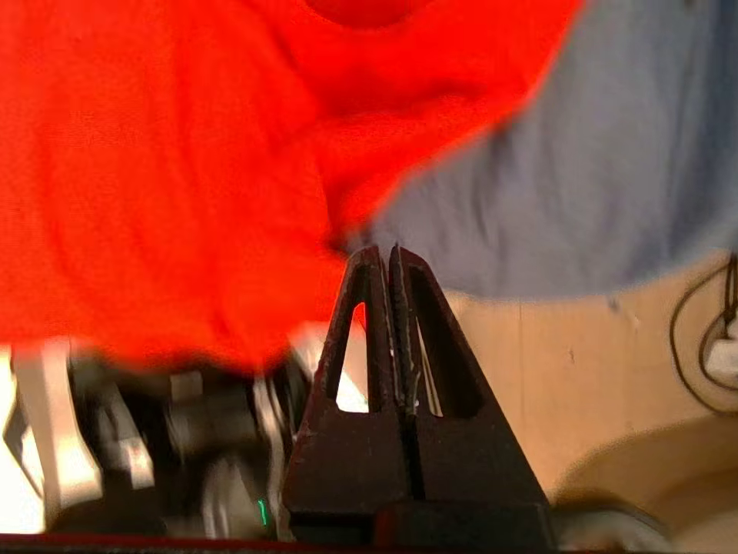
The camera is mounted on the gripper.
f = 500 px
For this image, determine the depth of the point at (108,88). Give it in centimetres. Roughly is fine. Looks like 16 centimetres.
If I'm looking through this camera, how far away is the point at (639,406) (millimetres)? It's about 1032 millimetres away.
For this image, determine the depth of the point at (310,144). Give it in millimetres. The depth is 167 millimetres.
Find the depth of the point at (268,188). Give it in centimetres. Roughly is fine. Maybe 18 centimetres.
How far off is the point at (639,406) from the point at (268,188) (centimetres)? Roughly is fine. The distance is about 108 centimetres.
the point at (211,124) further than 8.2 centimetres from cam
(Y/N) Y
